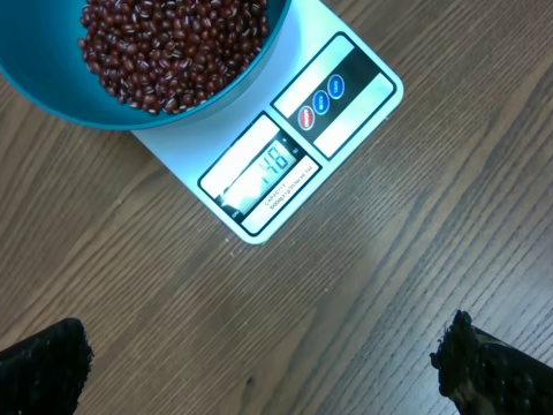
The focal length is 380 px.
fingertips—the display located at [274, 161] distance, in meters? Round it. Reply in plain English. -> The display located at [274, 161] is located 0.17 meters from the end effector's fingertips.
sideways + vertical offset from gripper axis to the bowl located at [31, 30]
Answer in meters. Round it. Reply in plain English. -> The in-plane displacement from the gripper axis to the bowl located at [31, 30] amounts to 0.14 meters to the left and 0.07 meters up.
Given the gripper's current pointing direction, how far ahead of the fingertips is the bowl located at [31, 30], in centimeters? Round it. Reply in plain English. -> In the pointing direction, the distance still to close between the jaws and the bowl located at [31, 30] is 17 centimeters.
